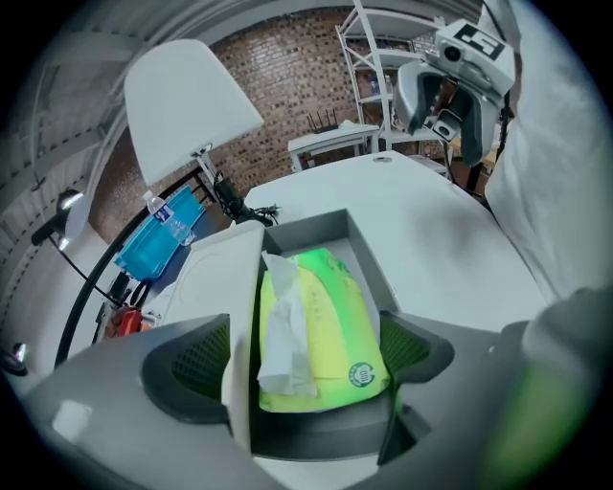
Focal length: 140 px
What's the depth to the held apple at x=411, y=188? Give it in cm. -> no held apple in view
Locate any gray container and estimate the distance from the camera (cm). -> x=317, y=231, 21.3 cm
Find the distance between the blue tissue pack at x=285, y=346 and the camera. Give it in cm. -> not in this picture
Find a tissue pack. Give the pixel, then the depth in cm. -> x=330, y=324, 9.2 cm
